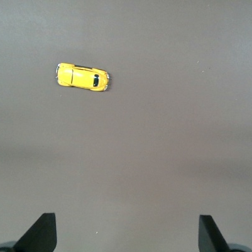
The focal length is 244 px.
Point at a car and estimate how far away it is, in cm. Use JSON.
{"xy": [83, 76], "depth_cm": 49.7}
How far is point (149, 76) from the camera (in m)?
0.530
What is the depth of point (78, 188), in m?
0.603
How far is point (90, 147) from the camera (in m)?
0.574
